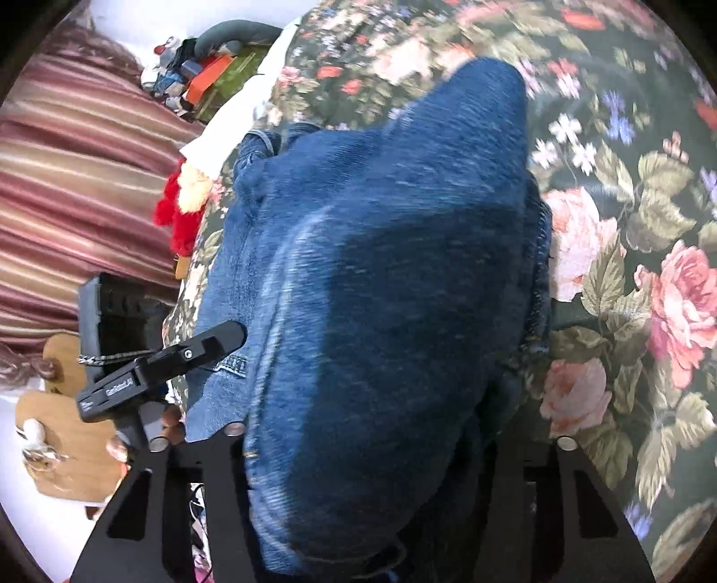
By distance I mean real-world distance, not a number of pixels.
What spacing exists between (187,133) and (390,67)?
171.0 cm

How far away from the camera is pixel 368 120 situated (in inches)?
7.15

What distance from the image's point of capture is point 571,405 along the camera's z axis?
8.6 centimetres

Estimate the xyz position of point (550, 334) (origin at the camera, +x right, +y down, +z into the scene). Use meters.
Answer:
(0.084, 0.014, 0.100)

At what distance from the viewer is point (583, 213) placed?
0.083 metres

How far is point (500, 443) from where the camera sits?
72mm

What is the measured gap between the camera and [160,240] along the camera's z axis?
1.299 meters

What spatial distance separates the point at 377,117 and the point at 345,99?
0.047 meters

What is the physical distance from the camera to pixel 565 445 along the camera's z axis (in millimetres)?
62

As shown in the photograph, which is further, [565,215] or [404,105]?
[404,105]

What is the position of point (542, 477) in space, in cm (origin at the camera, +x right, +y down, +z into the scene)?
(5.7, 5.5, 5.9)

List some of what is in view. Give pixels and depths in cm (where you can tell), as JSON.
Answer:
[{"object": "red plush toy", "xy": [179, 215], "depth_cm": 46.1}, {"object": "striped cloth", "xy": [67, 180]}, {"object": "jeans", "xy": [381, 247]}, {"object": "bedspread", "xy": [628, 269]}]

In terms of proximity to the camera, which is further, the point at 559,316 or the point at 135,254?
the point at 135,254

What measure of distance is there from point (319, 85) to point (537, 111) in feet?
0.790

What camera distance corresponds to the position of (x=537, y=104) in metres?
0.087

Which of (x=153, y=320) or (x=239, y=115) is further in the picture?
(x=153, y=320)

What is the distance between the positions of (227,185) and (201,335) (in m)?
0.307

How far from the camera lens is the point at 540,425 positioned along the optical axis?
0.301ft
